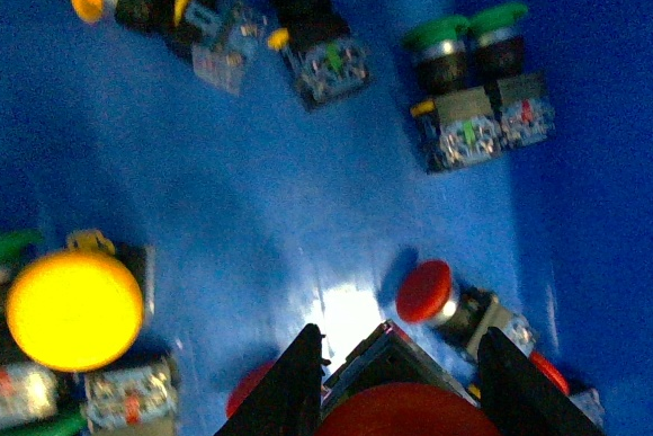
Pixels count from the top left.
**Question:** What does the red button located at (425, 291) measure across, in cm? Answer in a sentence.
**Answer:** The estimated width of the red button located at (425, 291) is 3.7 cm.

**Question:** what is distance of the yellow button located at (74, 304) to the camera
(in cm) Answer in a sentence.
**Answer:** The estimated depth of the yellow button located at (74, 304) from the camera is 13.1 cm.

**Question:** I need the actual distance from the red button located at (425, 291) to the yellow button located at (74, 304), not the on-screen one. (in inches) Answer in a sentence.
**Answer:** As the crow flies, the red button located at (425, 291) to the yellow button located at (74, 304) is 6.1 in.

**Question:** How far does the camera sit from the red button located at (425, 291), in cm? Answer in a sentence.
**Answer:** Measured from the camera, the red button located at (425, 291) is 23.1 cm away.

